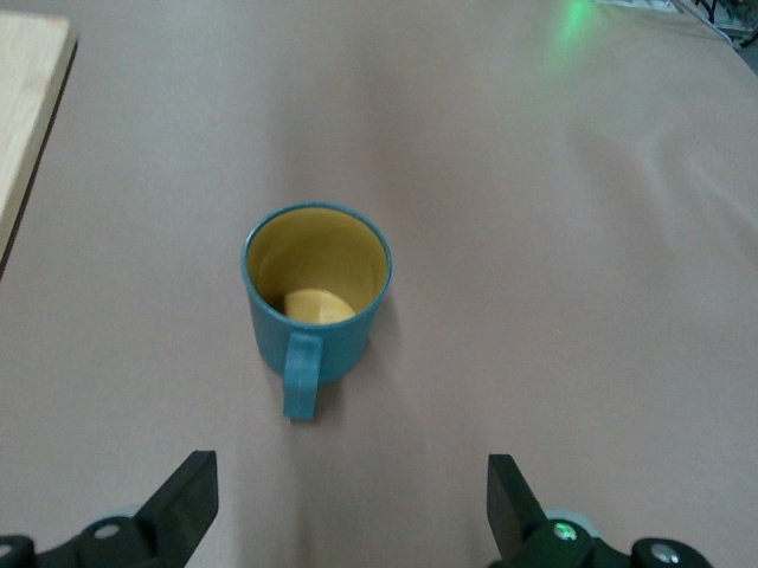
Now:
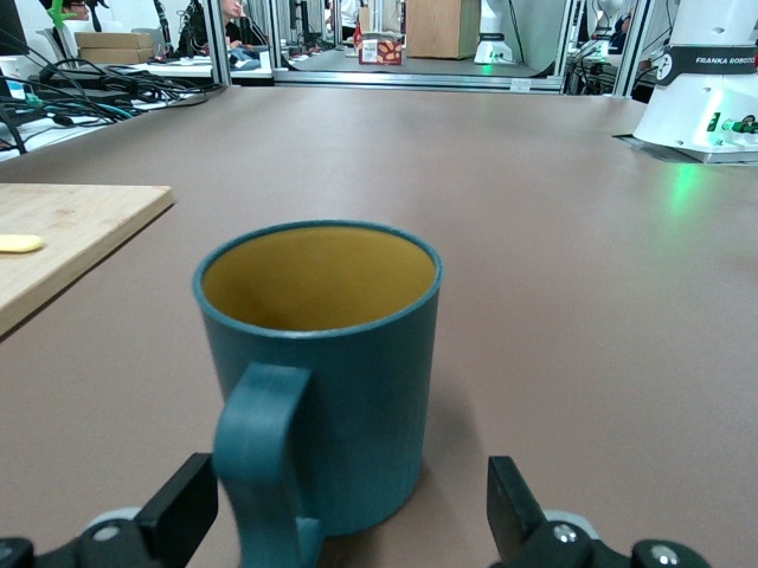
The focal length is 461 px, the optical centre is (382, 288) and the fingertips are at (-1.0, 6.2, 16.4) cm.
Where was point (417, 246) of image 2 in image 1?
[372, 231]
